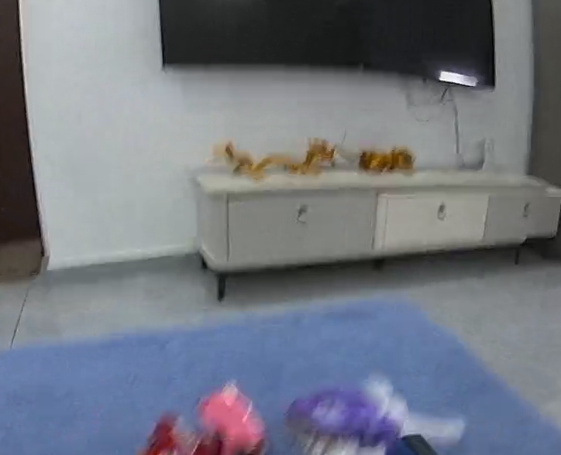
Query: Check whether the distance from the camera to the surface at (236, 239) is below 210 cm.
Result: yes
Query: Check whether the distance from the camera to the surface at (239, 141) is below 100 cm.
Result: no
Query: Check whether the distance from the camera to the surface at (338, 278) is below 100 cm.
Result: no
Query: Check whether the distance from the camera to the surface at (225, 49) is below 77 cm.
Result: no
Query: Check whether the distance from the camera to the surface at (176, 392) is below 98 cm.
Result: yes
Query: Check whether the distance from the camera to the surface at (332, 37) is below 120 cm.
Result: no
